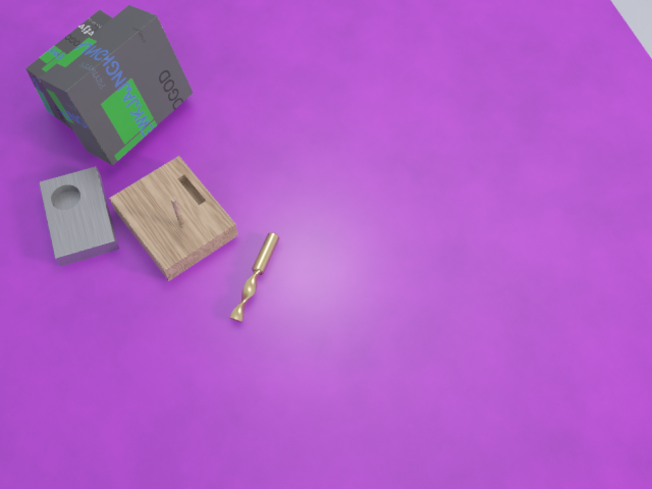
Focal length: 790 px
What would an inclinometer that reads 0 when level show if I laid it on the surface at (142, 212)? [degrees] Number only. 0
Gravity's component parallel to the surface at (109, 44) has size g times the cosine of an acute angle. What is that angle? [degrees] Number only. 73
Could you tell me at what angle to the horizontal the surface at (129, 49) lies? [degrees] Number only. 73
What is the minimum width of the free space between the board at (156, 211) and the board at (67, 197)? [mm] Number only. 4
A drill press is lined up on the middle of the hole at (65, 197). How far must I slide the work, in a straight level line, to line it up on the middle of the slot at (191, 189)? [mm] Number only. 103
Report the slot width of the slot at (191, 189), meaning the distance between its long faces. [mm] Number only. 7
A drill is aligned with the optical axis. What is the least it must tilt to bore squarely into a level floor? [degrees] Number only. 28
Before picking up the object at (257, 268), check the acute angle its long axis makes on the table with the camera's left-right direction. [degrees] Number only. 70
